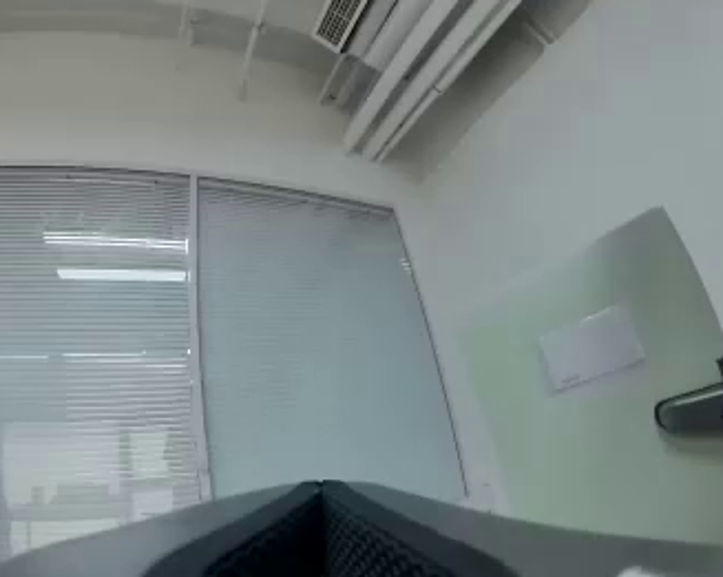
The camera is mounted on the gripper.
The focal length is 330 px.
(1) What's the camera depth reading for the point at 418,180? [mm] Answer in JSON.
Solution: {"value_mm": 2185}
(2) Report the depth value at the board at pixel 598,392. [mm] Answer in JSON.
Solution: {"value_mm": 1147}
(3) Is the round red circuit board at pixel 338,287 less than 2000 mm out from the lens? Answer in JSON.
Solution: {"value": null}
